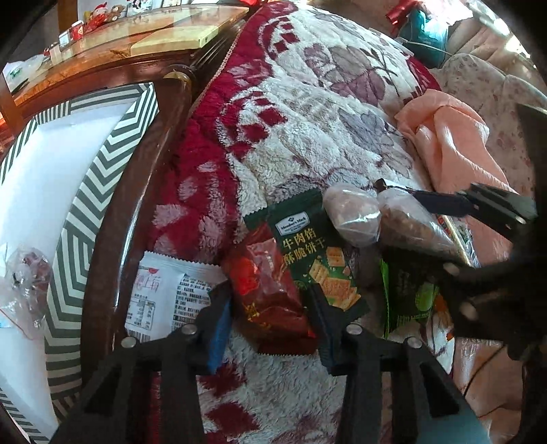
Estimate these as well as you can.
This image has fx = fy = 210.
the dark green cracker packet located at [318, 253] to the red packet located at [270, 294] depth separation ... 2.6 centimeters.
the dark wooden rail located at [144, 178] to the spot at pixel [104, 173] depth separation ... 3.5 centimeters.
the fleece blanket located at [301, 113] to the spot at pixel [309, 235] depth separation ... 8.2 centimeters.
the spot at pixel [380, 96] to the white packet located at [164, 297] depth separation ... 19.5 centimeters.
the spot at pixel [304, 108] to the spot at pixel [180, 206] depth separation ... 6.6 centimeters.
